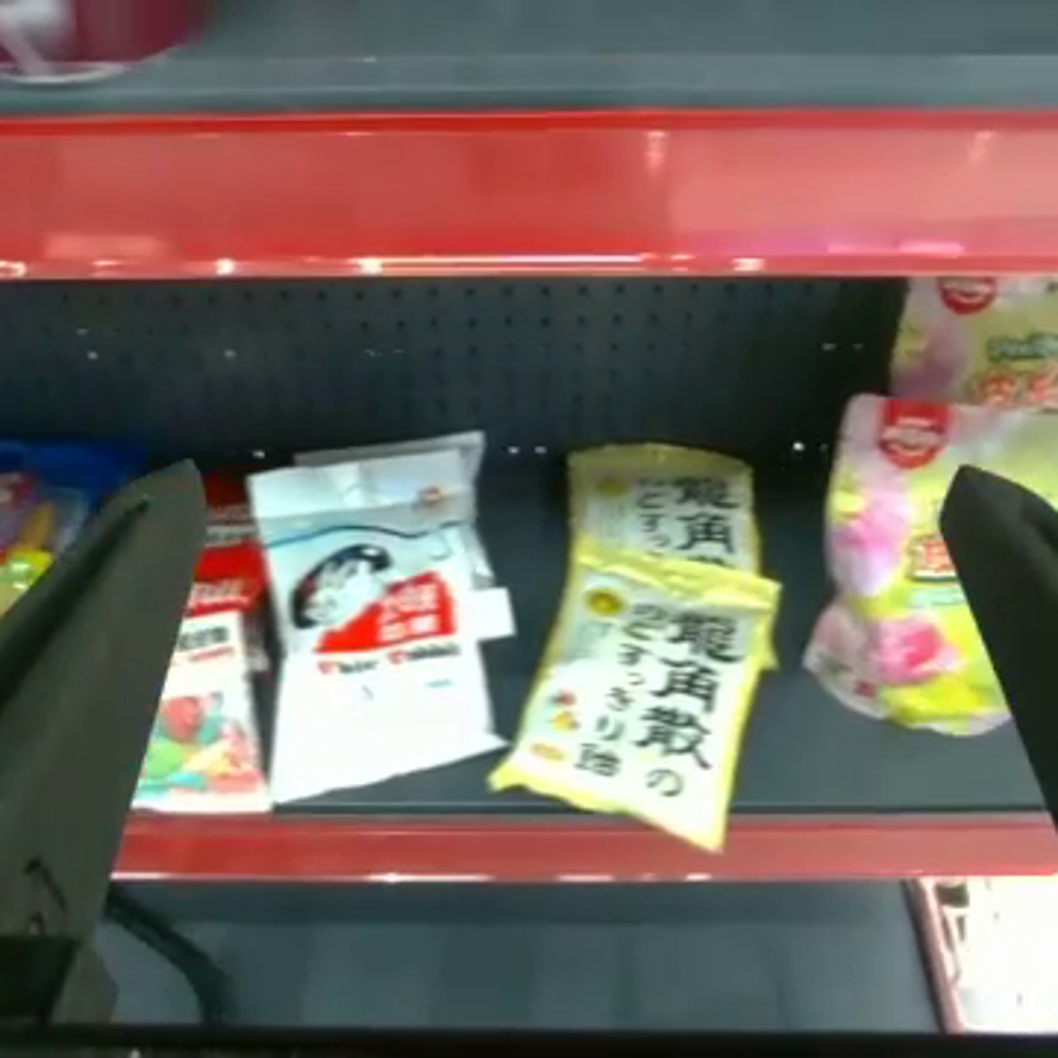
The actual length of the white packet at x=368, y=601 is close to twenty-one centimetres.
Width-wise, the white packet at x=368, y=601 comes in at twelve centimetres.
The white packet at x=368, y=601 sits sixty-one centimetres from the camera.
